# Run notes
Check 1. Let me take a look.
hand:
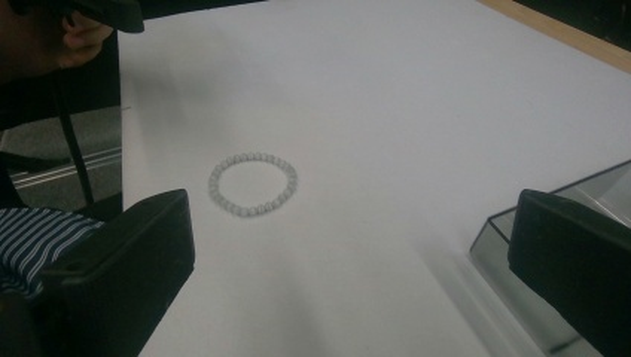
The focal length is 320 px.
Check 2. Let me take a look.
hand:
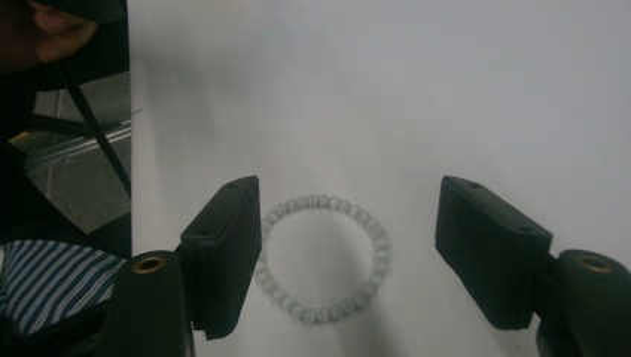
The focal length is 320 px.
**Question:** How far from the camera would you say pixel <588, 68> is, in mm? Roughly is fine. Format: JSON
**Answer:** {"result_mm": 196}

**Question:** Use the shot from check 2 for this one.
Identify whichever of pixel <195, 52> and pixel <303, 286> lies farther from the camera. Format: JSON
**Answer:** {"result": "pixel <195, 52>"}

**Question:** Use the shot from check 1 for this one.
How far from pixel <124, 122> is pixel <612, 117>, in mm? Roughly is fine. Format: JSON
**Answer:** {"result_mm": 453}

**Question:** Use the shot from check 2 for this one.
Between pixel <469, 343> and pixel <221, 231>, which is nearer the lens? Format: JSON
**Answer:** {"result": "pixel <221, 231>"}

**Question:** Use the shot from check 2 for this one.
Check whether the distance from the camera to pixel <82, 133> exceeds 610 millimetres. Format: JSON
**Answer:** {"result": true}

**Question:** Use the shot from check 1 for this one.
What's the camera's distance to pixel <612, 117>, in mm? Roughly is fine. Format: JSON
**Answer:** {"result_mm": 295}

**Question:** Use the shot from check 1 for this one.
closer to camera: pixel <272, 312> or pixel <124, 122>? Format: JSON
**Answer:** {"result": "pixel <272, 312>"}

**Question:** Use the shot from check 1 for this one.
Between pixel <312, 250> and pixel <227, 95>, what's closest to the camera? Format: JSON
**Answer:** {"result": "pixel <312, 250>"}

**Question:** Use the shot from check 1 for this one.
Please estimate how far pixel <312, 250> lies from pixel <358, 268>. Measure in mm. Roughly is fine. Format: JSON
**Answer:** {"result_mm": 31}

